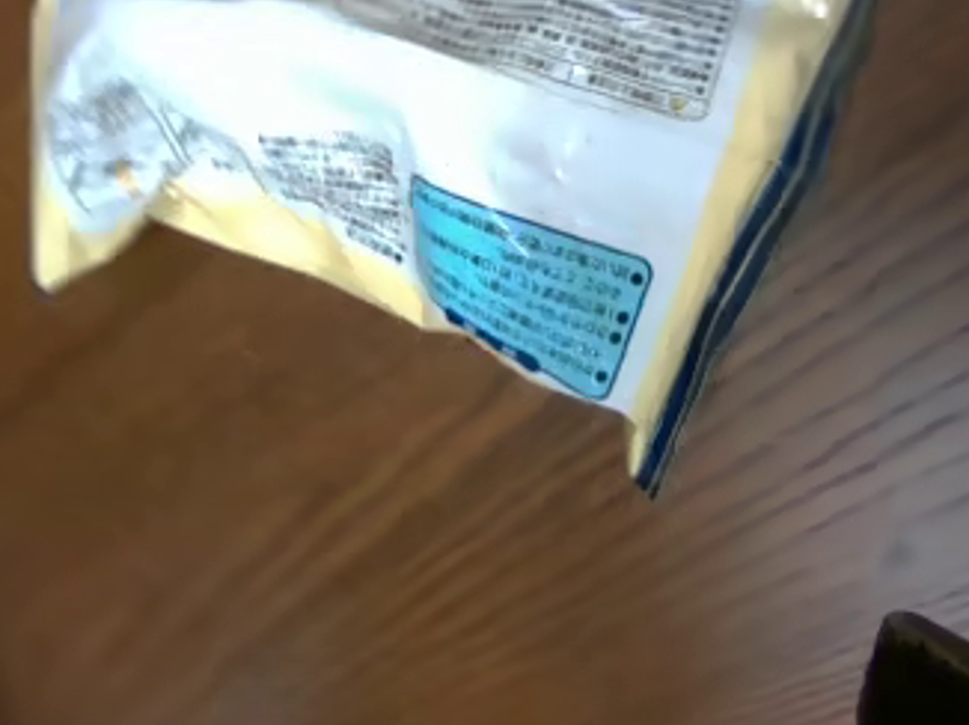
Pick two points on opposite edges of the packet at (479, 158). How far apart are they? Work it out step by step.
True size ≈ 19.5 cm
Endpoints: (35, 110), (797, 193)
Apparent size = √((797 − 35)² + (193 − 110)²) = 767 px
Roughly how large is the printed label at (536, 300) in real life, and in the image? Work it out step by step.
True size ≈ 5.2 cm
Endpoints: (418, 258), (628, 333)
Apparent size = √((628 − 418)² + (333 − 258)²) = 223 px
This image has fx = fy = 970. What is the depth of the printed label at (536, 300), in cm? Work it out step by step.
Distance from the camera = focal length × true size ÷ apparent size = 970 × 5.2 ÷ 223 = 22.6 cm
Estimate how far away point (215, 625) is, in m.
0.36
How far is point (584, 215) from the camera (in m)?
0.21
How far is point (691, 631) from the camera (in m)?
0.28
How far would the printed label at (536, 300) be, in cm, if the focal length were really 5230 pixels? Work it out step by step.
Distance from the camera = focal length × true size ÷ apparent size = 5230 × 5.2 ÷ 223 = 122.0 cm
